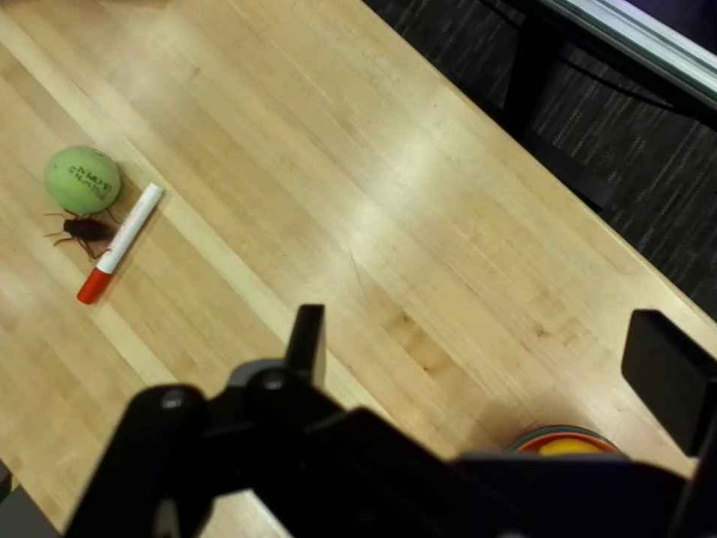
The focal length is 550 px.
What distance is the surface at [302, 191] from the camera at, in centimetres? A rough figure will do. I'd estimate 53 centimetres.
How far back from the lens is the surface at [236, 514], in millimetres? Roughly 535 millimetres.
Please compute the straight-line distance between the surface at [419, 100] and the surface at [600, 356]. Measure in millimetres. Straight line: 283 millimetres.
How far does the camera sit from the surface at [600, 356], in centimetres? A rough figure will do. Maybe 47 centimetres.
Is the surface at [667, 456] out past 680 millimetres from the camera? No.
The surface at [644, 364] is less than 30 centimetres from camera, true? Yes.
